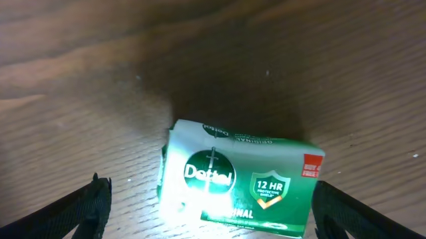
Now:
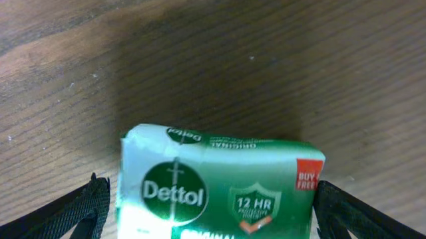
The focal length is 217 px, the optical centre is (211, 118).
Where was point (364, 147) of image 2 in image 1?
[350, 148]
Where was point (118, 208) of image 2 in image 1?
[160, 186]
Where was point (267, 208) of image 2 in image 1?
[279, 189]
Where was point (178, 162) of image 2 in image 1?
[214, 151]
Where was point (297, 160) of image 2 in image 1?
[304, 155]
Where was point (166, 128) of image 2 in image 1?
[202, 124]
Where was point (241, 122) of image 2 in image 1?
[256, 123]
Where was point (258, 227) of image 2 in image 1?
[271, 203]
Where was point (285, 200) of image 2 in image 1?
[293, 184]
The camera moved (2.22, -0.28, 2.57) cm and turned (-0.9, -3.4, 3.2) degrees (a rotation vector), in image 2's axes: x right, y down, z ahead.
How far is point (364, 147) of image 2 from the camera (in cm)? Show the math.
Match in image 1: (350, 148)
Lens distortion: small
Without the rotation = (350, 148) rotated by (0.9, 3.4, -3.2) degrees = (370, 137)
Parallax in y = 137 − 147 = -10 px
Pixels from centre = 137 − 118 = 19 px
Depth = (focal length × move down − pixels from centre × move ahead) / parallax = (217 × (-0.28) − 19 × 2.57) / (-10) = (-60.76 − 48.83) / (-10) = -109.59 / (-10) = 11.0 cm
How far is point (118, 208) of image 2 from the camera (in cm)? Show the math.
Match in image 1: (160, 186)
Lens distortion: small
Without the rotation = (160, 186) rotated by (0.9, 3.4, -3.2) degrees = (177, 184)
Parallax in x = 177 − 118 = 59 px
Pixels from centre = 177 − 211 = -34 px
Depth = (focal length × move right − pixels from centre × move ahead) / parallax = (217 × 2.22 − (-34) × 2.57) / 59 = (481.74 − (-87.38)) / 59 = 569.12 / 59 = 9.6 cm
